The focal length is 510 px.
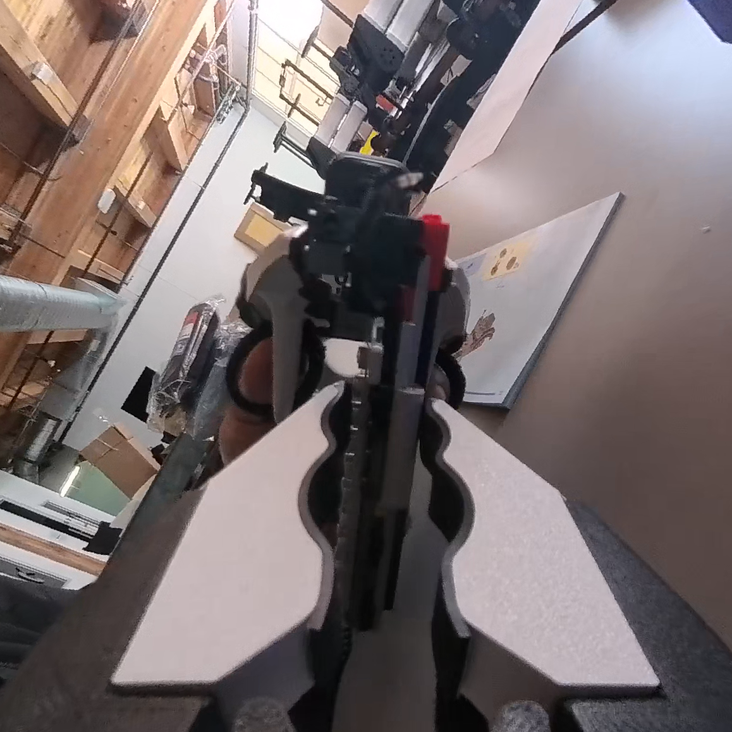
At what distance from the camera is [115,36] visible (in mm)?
5450

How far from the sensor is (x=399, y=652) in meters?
0.218

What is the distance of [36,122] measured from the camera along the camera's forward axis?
5.215 m

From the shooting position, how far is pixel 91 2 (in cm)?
521.5

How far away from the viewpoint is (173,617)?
6.8 cm

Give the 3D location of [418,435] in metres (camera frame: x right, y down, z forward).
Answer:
(0.014, 0.020, 0.132)

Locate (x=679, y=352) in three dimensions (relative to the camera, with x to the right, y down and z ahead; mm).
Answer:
(111, -3, 176)

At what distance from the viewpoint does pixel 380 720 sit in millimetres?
202

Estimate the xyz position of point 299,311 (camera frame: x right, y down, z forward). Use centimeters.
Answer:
(-2.2, -1.6, 18.2)

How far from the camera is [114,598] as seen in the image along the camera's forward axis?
71mm

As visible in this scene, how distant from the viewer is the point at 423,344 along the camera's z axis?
0.134m

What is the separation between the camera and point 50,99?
4.719 meters
